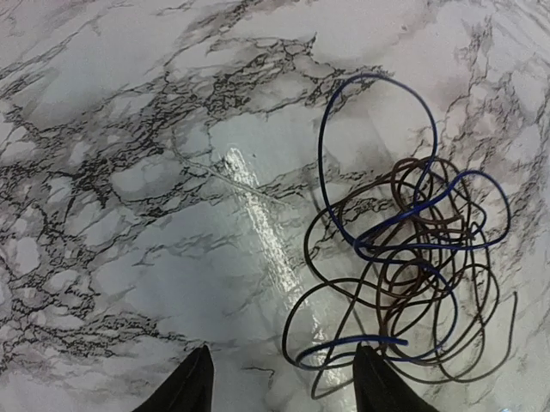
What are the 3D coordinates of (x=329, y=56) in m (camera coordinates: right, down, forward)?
(0.031, -0.099, 0.165)

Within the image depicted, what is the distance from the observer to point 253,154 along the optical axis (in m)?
0.15

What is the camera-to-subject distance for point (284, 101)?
6.11 inches

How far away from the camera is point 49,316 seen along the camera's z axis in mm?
119

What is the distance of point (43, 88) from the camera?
0.459 ft

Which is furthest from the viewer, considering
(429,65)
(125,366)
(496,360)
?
(429,65)

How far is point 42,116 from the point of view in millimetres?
137

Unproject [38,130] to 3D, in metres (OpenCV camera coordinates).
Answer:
(-0.154, -0.052, 0.135)

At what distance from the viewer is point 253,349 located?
0.13 m

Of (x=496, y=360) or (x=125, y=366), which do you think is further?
(x=496, y=360)

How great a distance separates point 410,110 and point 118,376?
23.1 centimetres

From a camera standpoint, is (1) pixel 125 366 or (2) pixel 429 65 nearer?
(1) pixel 125 366

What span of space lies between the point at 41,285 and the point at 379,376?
0.558ft

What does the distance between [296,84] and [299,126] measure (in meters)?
0.03

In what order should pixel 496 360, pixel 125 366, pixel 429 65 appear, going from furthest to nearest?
1. pixel 429 65
2. pixel 496 360
3. pixel 125 366

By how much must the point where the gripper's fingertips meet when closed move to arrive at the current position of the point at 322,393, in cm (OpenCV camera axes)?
(2.1, 4.2, 3.7)

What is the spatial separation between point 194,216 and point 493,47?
0.30 meters

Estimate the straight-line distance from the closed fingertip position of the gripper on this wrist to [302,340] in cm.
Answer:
4.4

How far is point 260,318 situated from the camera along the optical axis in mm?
134

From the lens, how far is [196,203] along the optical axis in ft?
0.46

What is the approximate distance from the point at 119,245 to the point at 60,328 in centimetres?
6.2

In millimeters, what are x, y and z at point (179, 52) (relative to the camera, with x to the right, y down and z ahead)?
(-63, -99, 154)

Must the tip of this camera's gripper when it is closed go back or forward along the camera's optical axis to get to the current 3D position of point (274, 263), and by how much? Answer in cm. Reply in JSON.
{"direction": "forward", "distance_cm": 4.7}

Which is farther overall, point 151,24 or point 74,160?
point 151,24

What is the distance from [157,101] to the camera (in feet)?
0.48

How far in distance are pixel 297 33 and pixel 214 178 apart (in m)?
0.11

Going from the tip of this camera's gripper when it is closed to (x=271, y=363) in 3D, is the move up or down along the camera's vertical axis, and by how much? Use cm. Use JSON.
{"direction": "down", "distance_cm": 2.2}
